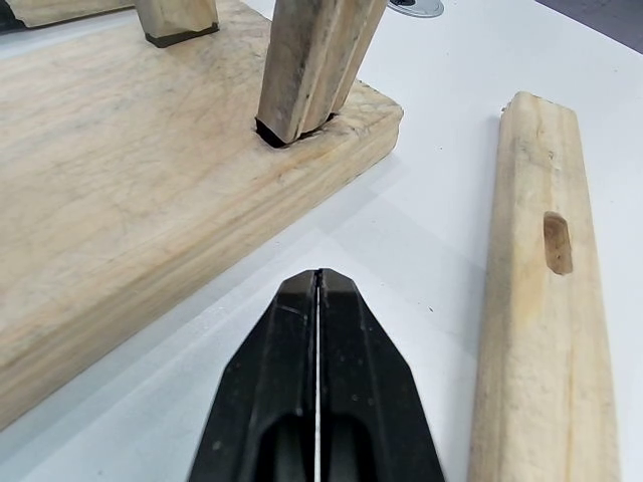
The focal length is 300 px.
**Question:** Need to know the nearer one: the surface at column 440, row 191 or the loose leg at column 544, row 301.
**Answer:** the loose leg at column 544, row 301

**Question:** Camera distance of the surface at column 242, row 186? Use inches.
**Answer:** roughly 4.5 in

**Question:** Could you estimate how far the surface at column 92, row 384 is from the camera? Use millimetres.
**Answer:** roughly 94 mm

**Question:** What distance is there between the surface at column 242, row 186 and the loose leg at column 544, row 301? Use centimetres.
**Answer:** roughly 11.6 cm

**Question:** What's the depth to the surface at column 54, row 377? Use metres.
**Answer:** roughly 0.089 m

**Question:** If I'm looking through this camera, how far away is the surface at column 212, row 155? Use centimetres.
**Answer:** roughly 12.0 cm

